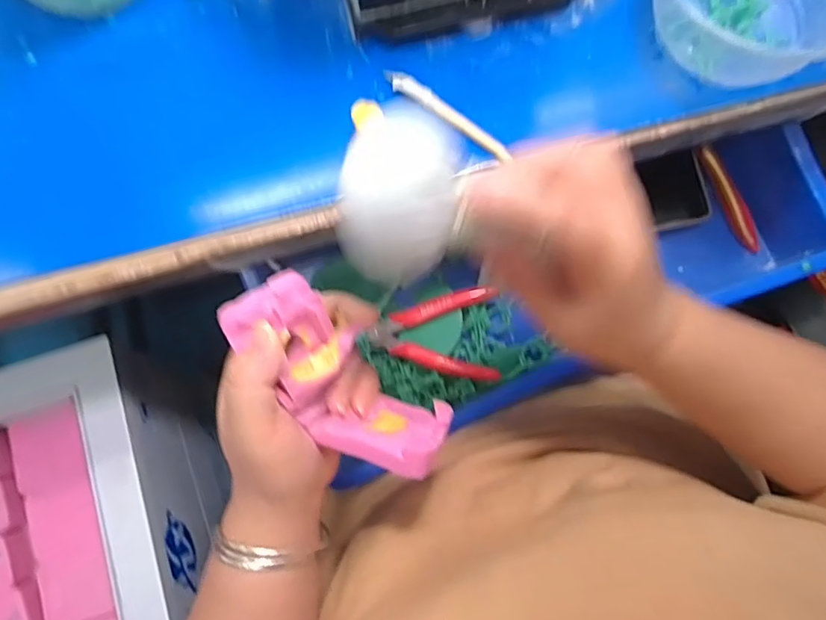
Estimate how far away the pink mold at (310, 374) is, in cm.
27.6
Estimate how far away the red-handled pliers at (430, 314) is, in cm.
44.5
